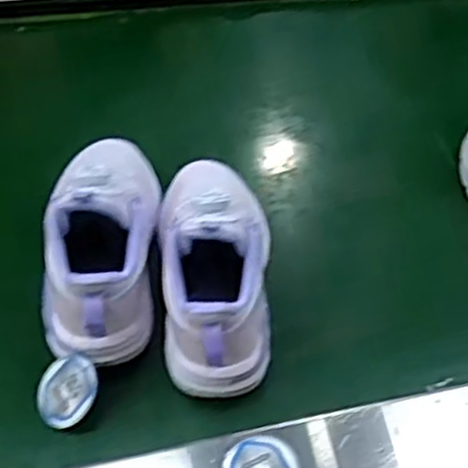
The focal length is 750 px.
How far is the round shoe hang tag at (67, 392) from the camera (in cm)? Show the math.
Endpoints: (67, 356), (67, 429)
Physical size: about 5.2 cm
Apparent size = 429 - 356 = 73 px
Depth = focal length * physical size / apparent size = 750 * 5.2 / 73 = 53.4 cm
